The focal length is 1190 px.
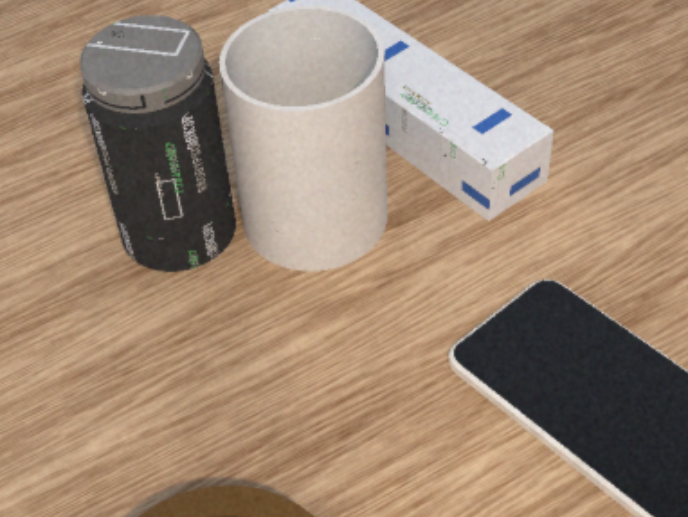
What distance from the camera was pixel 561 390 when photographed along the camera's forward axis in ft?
1.896

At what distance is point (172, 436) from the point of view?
1.895 feet

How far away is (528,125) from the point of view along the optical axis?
65.7 centimetres

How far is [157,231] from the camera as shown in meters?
0.619

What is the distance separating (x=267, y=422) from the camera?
0.581m

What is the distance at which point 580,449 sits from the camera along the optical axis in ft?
1.822

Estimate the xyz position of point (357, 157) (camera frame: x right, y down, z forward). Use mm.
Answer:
(6, -50, 597)

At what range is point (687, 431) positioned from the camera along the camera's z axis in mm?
560

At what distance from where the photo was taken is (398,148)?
70.0 centimetres

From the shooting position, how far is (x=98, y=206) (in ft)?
2.255
